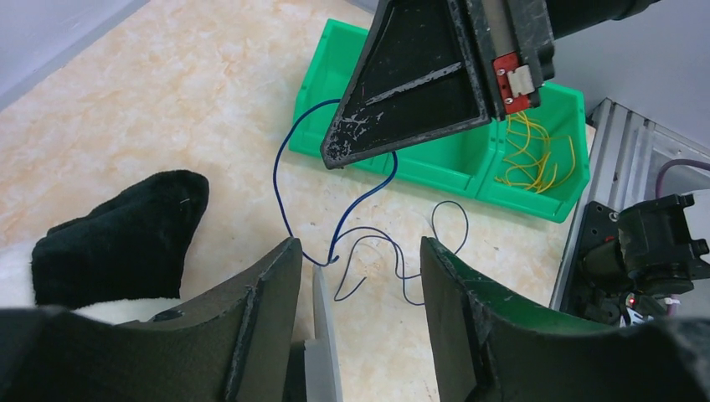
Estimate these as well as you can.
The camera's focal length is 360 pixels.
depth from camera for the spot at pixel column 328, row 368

23.9 cm.

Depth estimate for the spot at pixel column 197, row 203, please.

35.5 cm.

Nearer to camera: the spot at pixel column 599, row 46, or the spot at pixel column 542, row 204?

The spot at pixel column 542, row 204.

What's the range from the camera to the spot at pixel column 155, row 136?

45.7 cm.

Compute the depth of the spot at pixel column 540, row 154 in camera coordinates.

53.0 cm.

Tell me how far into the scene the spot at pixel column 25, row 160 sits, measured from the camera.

41.9 cm.

